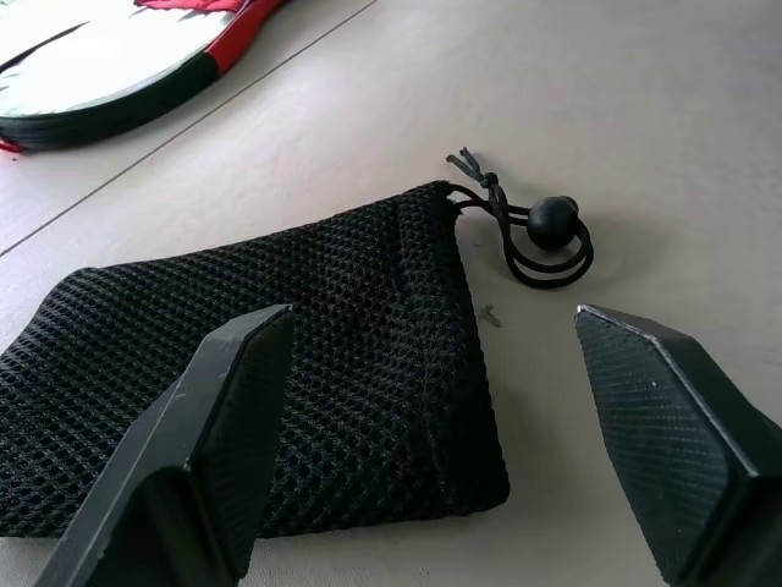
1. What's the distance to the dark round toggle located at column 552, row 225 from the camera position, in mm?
approximately 153 mm
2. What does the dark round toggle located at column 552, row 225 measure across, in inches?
approximately 0.6 in
